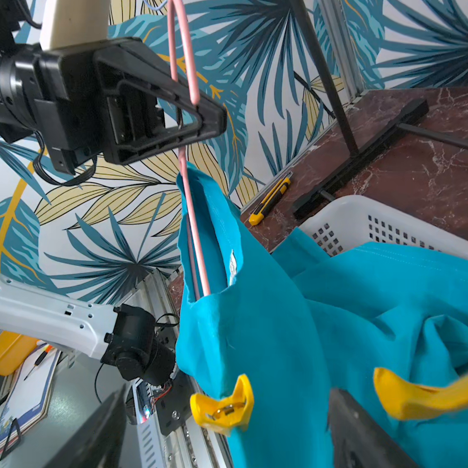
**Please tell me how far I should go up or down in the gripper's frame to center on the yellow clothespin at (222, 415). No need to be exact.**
down by 0.05 meters

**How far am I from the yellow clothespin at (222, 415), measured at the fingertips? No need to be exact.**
0.06 meters

